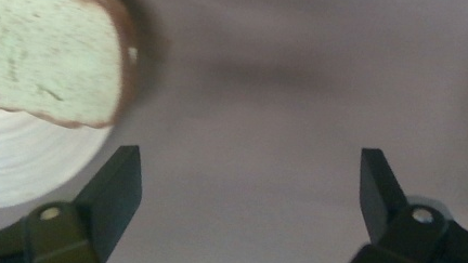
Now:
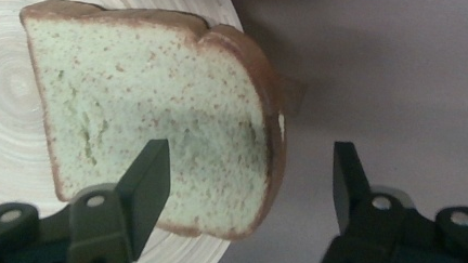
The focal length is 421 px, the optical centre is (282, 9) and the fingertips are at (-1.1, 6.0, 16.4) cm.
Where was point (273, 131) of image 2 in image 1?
[125, 56]
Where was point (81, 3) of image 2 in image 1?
out of view
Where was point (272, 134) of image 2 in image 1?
[125, 58]
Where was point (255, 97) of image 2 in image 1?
[114, 34]
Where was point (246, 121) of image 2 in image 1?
[109, 49]
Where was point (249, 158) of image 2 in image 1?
[111, 73]
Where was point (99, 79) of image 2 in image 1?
[22, 22]
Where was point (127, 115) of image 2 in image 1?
[39, 46]
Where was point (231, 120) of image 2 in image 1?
[101, 49]
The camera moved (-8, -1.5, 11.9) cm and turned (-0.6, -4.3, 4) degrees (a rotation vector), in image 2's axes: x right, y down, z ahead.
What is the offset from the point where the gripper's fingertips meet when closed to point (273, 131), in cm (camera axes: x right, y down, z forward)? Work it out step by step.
In image 1: (125, 56)
Lens distortion: small
Without the rotation = (125, 56) rotated by (0.6, 4.3, -4) degrees = (164, 60)
Disparity in x = 164 − 273 = -109 px
Pixels from centre = 164 − 282 = -118 px
Depth = (focal length × move right − pixels from centre × move ahead) / disparity = (421 × (-8) − (-118) × 11.9) / (-109) = (-3368 − (-1404.2)) / (-109) = -1963.8 / (-109) = 18.0 cm
Right of the camera = (x − centre x) × depth / focal length = (273 − 282) × 18.0 / 421 = -0.4 cm
Down from the camera = (y − centre y) × depth / focal length = (131 − 9) × 18.0 / 421 = 5.2 cm
From the fingertips = (right, down, depth) − fingertips = (-0.4, 5.2, 18.0) − (-1.1, 6.0, 16.4) = (0.7, -0.8, 1.6) cm
Between the fingers? no
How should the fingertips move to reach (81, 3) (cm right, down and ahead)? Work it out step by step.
In image 1: out of view, so can't triangulate
Depth by eye ≈ 22.2 cm
Right of the camera = (x − centre x) × depth / focal length = (81 − 282) × 22.2 / 421 = -10.6 cm
Down from the camera = (y − centre y) × depth / focal length = (3 − 9) × 22.2 / 421 = -0.3 cm
From the fingertips = (right, down, depth) − fingertips = (-10.6, -0.3, 22.2) − (-1.1, 6.0, 16.4) = (-9.5, -6.3, 5.8) cm
Between the fingers? no
